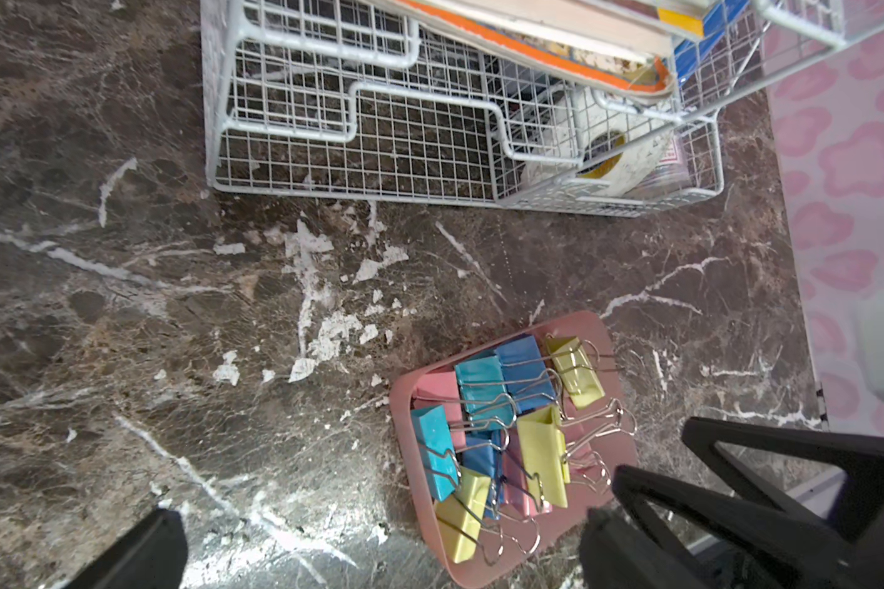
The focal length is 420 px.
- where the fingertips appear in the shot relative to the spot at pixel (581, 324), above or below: below
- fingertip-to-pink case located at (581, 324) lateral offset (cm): right 17.3
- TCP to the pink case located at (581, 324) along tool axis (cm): 25.1
